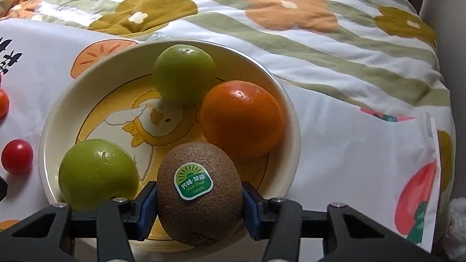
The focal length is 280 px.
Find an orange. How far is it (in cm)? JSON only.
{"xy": [243, 119], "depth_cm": 18.0}
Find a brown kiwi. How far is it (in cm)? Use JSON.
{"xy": [204, 220], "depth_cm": 11.6}
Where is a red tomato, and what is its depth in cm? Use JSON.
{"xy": [16, 154], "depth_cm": 20.4}
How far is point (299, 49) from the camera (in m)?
0.580
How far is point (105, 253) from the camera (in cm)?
6.3
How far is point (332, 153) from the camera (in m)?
0.215
